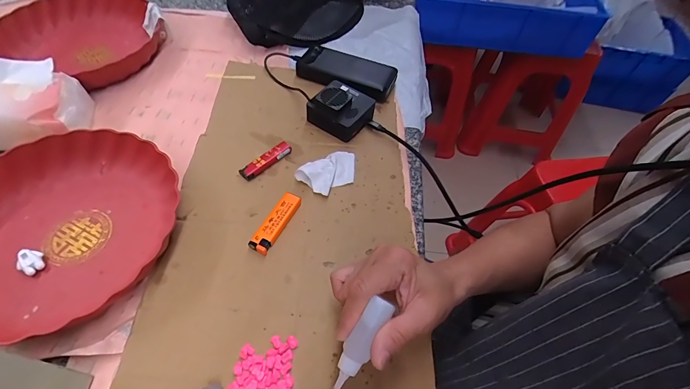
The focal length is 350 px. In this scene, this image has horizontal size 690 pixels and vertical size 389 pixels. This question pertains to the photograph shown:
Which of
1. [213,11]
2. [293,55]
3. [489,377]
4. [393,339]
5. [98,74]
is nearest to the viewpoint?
[393,339]

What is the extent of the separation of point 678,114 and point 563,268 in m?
0.146

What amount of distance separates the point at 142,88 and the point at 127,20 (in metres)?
0.194

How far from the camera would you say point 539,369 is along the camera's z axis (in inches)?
10.94

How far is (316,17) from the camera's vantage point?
750 mm

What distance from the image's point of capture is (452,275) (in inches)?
12.55

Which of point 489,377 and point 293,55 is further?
point 293,55

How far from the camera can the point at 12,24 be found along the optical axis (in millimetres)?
575

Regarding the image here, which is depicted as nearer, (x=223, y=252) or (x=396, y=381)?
(x=396, y=381)

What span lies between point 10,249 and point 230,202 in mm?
234

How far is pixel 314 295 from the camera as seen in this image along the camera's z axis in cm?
36.6

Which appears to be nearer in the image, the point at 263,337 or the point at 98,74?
the point at 263,337

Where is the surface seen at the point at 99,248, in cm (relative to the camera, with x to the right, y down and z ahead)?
(-27.4, 6.0, 38.8)

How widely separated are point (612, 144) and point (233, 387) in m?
2.528

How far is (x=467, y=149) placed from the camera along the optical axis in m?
1.612

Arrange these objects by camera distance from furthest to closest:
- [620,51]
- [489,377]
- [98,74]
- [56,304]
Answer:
[620,51] → [98,74] → [56,304] → [489,377]

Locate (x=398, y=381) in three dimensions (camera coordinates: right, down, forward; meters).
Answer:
(0.050, 0.175, 0.326)

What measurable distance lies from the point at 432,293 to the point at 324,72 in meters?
0.401

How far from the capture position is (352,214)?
43.0cm

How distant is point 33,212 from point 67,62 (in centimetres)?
30.8

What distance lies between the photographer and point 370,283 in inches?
10.61

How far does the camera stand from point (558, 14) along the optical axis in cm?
122.9

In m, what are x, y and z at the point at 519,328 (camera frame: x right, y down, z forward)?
(0.150, 0.116, 0.300)
